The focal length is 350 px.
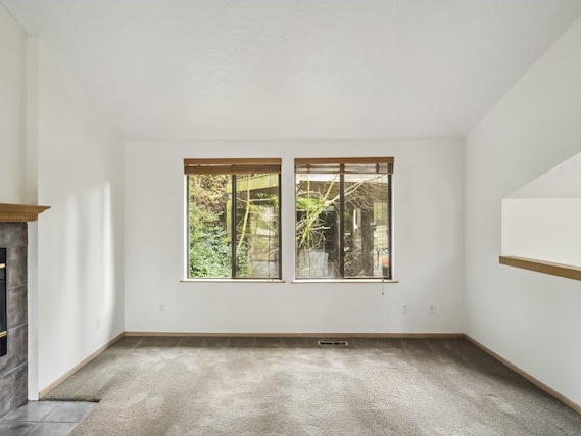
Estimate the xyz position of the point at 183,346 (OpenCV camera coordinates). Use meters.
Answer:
(-1.17, 1.40, 3.77)

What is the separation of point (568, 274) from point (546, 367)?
0.90 metres

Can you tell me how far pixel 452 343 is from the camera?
13.0 feet

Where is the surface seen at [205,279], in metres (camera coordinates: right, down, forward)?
(-1.03, 0.74, 4.21)

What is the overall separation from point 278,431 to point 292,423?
0.13m

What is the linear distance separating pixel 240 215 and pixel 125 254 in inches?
57.0

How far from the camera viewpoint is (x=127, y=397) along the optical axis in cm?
266

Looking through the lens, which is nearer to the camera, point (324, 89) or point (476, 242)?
point (324, 89)

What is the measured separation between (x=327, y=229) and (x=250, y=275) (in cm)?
109

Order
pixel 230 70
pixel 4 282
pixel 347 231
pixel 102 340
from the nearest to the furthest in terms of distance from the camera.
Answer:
pixel 4 282, pixel 230 70, pixel 102 340, pixel 347 231

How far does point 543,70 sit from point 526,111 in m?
0.34

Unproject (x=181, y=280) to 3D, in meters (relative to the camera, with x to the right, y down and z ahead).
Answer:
(-1.31, 0.74, 4.15)

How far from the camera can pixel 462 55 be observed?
9.19ft

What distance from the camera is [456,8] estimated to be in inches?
94.2

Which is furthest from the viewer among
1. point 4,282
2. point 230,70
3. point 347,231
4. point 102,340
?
point 347,231

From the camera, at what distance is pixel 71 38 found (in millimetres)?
2604

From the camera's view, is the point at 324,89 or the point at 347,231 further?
the point at 347,231

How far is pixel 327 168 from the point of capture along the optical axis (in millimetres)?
4230

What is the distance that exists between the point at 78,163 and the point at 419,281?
150 inches

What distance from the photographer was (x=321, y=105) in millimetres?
3494

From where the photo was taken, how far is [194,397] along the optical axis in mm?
2679

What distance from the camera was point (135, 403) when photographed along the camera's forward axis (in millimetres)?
2576
